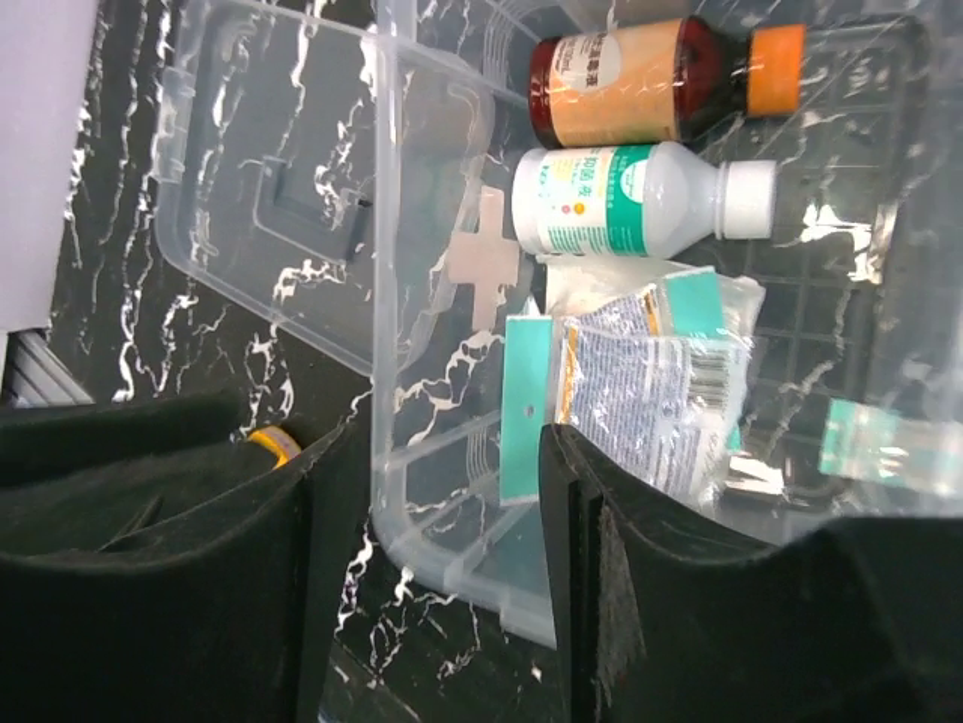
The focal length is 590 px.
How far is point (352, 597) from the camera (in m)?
0.399
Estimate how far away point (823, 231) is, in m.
0.236
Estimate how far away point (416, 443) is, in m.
0.219
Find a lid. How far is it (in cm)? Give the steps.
Location: (777, 45)
Endpoints: (750, 68), (801, 71)
Size in pixels = √((801 − 750)² + (71 − 68)²) = 51 px
True size ≈ 1.7 cm
Distance = focal length × true size ÷ size in pixels = 590 × 1.7 ÷ 51 = 19.7 cm
